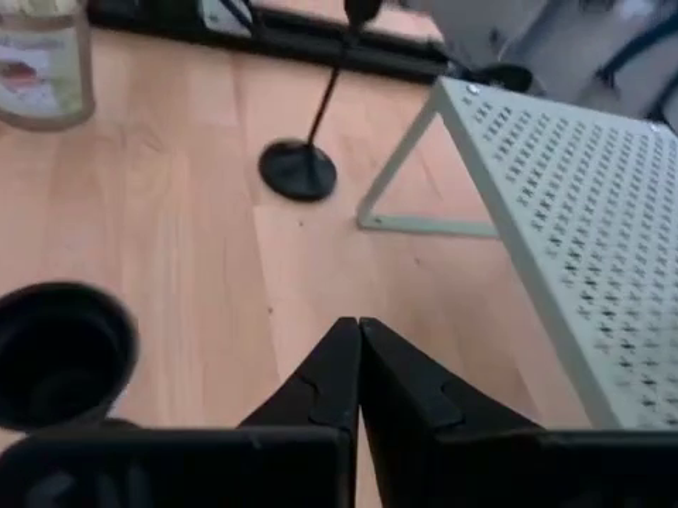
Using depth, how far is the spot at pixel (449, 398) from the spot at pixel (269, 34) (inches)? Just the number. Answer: 19.0
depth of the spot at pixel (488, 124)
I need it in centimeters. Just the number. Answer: 27.0
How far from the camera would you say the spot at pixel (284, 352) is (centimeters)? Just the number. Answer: 28.9
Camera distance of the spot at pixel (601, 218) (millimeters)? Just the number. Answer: 254
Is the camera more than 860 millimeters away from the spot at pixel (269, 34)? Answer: No
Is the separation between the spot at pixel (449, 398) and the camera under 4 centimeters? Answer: No
